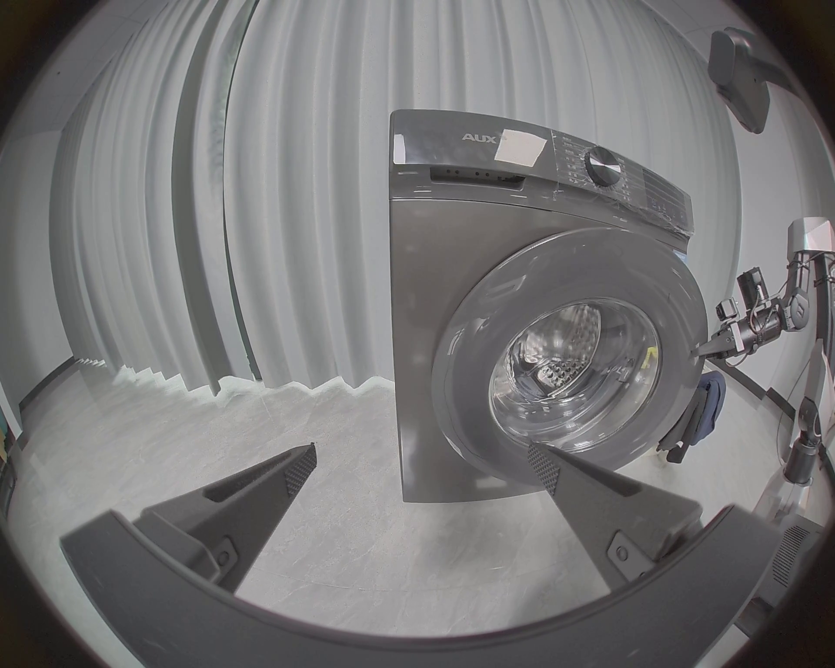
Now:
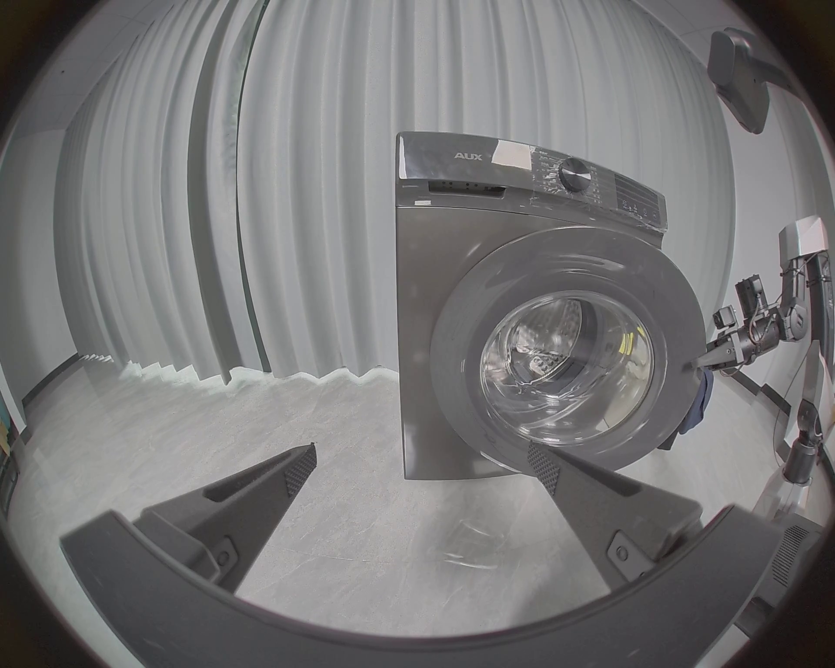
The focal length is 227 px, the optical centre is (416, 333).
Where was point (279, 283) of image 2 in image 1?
[269, 288]
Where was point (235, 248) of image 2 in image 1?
[222, 250]
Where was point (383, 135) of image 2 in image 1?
[379, 128]
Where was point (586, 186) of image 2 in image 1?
[616, 180]
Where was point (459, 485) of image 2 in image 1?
[461, 508]
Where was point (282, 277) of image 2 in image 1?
[272, 281]
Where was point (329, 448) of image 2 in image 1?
[323, 465]
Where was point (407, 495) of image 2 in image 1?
[406, 519]
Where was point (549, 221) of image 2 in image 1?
[573, 219]
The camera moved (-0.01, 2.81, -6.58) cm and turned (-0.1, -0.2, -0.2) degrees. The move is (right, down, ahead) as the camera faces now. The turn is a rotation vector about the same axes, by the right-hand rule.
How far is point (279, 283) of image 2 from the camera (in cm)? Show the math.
Same point in image 1: (269, 288)
Lens distortion: too large to triangulate
Depth ~ 88.2 cm
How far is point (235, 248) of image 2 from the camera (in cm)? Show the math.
Same point in image 1: (222, 250)
Lens distortion: too large to triangulate
Depth ~ 75.0 cm
